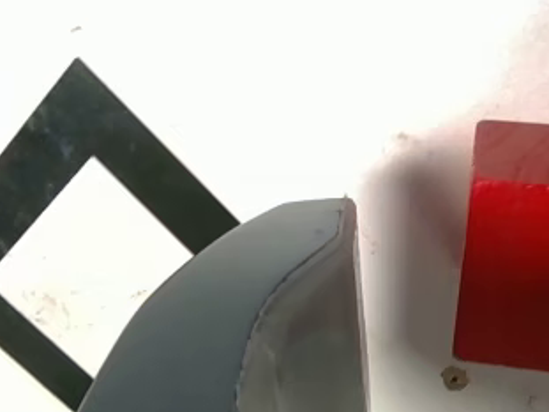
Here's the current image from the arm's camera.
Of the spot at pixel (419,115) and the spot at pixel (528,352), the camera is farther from the spot at pixel (419,115).
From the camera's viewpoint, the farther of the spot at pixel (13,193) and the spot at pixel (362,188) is the spot at pixel (13,193).
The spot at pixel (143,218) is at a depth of 19.5 cm.
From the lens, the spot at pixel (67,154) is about 19.4 cm away.
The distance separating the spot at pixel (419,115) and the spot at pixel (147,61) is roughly 6.8 cm.
